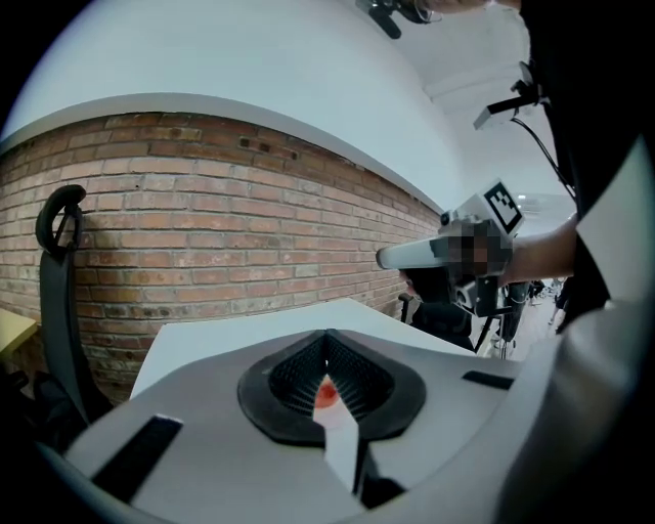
**Is the camera closer to the brick wall seen at (225,235) than to point (303,194)?**
Yes

**Point (341,237) — depth?**
73.5 cm

**How far does point (429,207) sit from the brick wall seen at (225,235)?**
168.5 cm

**How far away does point (337,244) sit from the point where this was shot?**
72.6 cm

**Would you say point (268,155) or point (429,207) is farther from the camera?**
Point (429,207)

**What's the depth to point (367,128)?**
56.0 cm

**Camera-to-point (282,314) range?**
58.1 cm

**From point (337,244), how far is point (303,194)?**
27.1 cm

